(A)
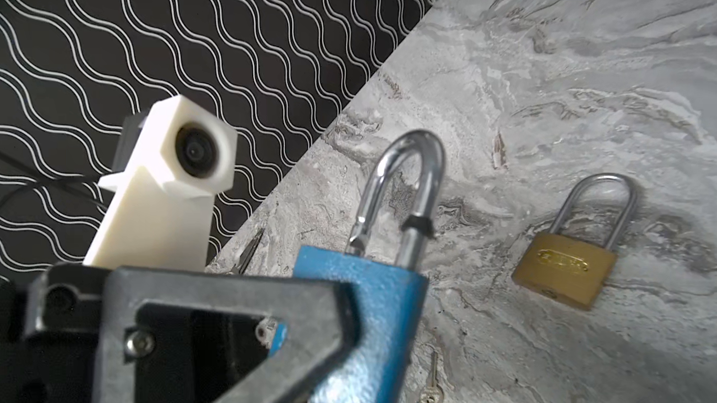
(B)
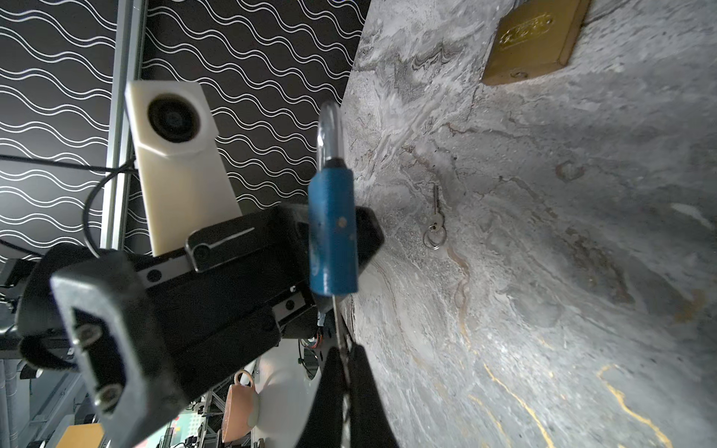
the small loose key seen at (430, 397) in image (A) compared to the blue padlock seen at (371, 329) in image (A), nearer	the blue padlock
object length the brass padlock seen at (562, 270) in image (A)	12 cm
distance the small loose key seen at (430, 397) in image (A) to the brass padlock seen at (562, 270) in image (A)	14 cm
